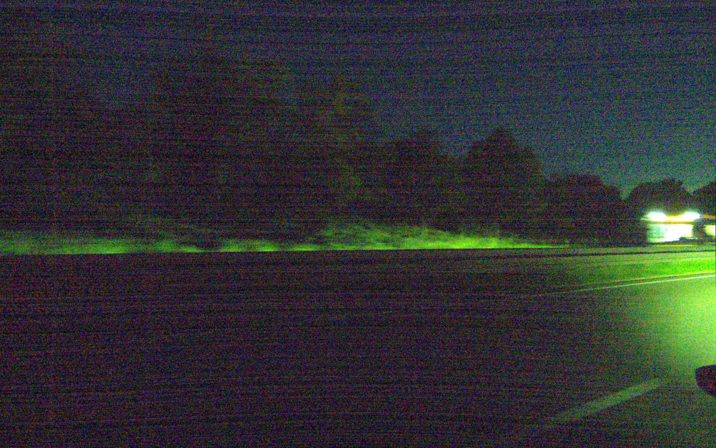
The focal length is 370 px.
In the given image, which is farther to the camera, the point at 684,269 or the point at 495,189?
the point at 495,189

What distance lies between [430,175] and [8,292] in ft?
125

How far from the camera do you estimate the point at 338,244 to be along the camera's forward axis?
95.7 feet

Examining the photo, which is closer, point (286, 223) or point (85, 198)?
point (85, 198)

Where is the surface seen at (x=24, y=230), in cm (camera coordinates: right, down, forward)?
(-1954, 20, 2131)

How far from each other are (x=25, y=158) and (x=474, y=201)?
150ft

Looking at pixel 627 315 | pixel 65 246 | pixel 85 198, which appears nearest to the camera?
pixel 627 315

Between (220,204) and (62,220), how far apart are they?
16326 mm

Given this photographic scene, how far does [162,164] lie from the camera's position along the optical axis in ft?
135

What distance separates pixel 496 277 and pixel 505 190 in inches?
1559

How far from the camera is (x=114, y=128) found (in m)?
32.9

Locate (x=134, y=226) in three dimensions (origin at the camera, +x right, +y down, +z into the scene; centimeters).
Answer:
(-1408, -3, 2287)

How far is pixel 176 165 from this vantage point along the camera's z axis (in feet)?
108

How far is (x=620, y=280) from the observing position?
10878mm

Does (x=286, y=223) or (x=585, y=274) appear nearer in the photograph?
(x=585, y=274)

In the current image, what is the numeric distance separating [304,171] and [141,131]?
13642mm

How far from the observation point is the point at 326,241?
94.2ft

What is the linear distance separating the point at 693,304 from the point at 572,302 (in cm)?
258

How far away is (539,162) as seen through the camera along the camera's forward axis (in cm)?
4397

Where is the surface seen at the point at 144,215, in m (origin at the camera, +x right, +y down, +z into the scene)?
(-16.35, -0.85, 27.80)

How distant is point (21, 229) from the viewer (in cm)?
2162

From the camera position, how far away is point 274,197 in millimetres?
43494

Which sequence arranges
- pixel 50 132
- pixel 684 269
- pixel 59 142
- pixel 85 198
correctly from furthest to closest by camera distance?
pixel 50 132
pixel 59 142
pixel 85 198
pixel 684 269
